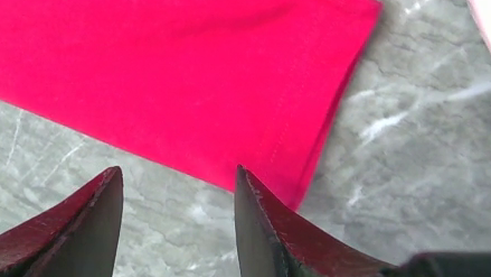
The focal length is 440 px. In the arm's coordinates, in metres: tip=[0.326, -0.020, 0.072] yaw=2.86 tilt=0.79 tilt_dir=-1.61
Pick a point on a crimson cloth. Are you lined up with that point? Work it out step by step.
Crimson cloth: pixel (177, 9)
Spot straight below the gripper: (210, 150)
Gap right in the picture ≈ -0.016 m
Gap up in the picture ≈ 0.064 m
Picture right, in the arm's axes = (cos(yaw), sin(yaw)) = (cos(2.86), sin(2.86)) = (-0.961, 0.278)
Picture up, in the arm's axes = (-sin(yaw), cos(yaw)) = (-0.278, -0.961)
Move = gap right × picture right + gap up × picture up = -0.016 × (-0.961, 0.278) + 0.064 × (-0.278, -0.961) = (-0.002, -0.066) m
Target = tip + move = (0.326, -0.020) + (-0.002, -0.066) = (0.324, -0.086) m
Distance to move = √((-0.002)² + (-0.066)²) = 0.066 m
Lined up (within 0.02 m)? 0.066 ≥ 0.02, so no
